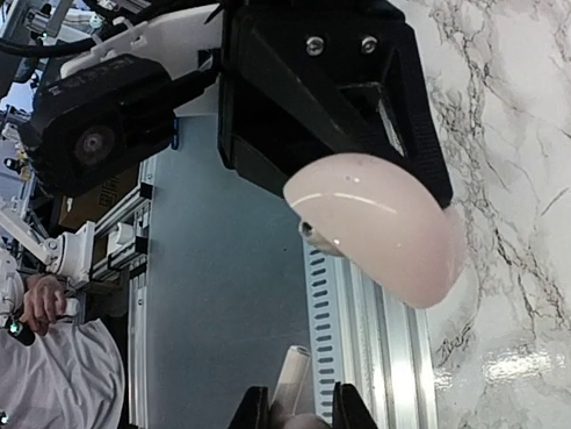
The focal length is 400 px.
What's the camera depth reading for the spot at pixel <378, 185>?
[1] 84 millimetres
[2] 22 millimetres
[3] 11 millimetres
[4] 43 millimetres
1
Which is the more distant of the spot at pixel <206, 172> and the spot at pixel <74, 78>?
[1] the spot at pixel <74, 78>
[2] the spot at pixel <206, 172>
2
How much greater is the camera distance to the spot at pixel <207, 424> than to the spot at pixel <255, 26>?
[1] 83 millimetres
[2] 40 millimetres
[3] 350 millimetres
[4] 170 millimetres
3
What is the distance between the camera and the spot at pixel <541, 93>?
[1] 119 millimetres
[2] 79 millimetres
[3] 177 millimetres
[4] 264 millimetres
4
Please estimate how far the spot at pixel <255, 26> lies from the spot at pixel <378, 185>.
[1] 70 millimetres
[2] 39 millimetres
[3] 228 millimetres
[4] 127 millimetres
1
